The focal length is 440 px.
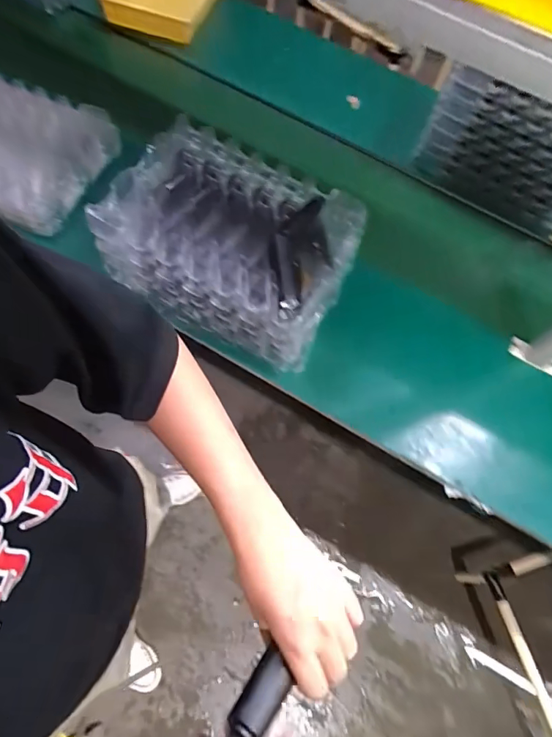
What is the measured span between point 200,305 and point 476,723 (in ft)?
4.42

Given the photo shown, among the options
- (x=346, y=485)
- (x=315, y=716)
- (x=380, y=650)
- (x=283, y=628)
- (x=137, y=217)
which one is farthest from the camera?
(x=346, y=485)

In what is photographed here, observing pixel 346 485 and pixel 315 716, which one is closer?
pixel 315 716

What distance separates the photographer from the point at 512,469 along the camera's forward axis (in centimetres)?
78.0

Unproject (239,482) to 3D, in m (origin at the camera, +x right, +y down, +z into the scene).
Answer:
(-0.031, 0.096, 0.374)

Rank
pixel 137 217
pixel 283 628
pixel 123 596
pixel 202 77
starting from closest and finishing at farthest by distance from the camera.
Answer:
pixel 283 628 < pixel 123 596 < pixel 137 217 < pixel 202 77

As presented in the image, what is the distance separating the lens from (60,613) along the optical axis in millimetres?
378

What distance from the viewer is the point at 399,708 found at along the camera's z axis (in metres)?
1.17

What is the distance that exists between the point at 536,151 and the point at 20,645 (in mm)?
1129

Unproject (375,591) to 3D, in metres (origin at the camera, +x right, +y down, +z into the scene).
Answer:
(0.296, 0.664, 1.320)

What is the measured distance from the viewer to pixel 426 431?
795 mm

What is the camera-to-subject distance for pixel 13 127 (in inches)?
34.48

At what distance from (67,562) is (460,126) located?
1079mm

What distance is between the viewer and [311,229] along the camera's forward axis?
708 mm

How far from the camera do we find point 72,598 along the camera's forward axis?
38.9 centimetres

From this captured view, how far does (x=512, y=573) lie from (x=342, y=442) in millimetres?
576

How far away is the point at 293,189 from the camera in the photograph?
0.77m

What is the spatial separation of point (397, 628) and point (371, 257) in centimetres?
106.8

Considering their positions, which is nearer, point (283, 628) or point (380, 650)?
point (283, 628)

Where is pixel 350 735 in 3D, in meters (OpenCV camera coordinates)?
(0.189, 0.933, 1.125)

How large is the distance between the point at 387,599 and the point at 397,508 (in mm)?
276

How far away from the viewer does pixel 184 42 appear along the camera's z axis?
1027mm

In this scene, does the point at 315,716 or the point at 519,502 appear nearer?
the point at 519,502
